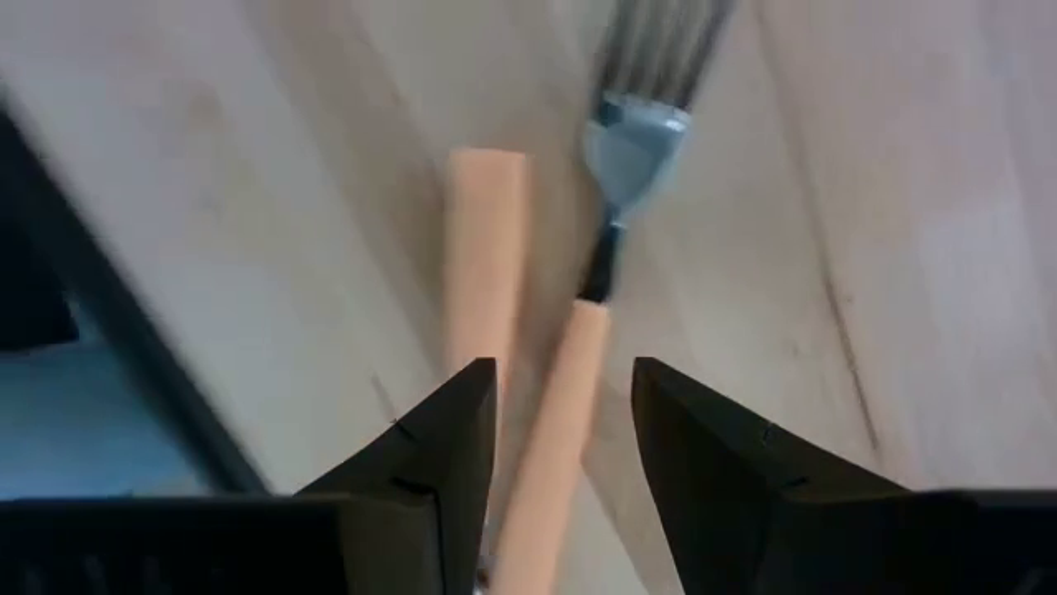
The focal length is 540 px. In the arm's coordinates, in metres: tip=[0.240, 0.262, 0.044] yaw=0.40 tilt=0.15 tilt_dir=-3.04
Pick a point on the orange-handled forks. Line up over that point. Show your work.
Orange-handled forks: pixel (562, 412)
Going straight down, the gripper lands at: (588, 320)
Offset right in the image ≈ -0.006 m
Offset up in the image ≈ -0.028 m
Image right, in the arm's axes = (cos(yaw), sin(yaw)) = (cos(0.40), sin(0.40)) = (0.921, 0.389)
Image up, in the arm's axes = (-sin(yaw), cos(yaw)) = (-0.389, 0.921)
Move = offset right × image right + offset up × image up = -0.006 × (0.921, 0.389) + (-0.028) × (-0.389, 0.921) = (0.005, -0.028) m
Target = tip + move = (0.240, 0.262) + (0.005, -0.028) = (0.245, 0.234) m
Distance to move = √(0.005² + (-0.028)²) = 0.028 m
Already lined up (within 0.02 m)? 0.028 ≥ 0.02, so no
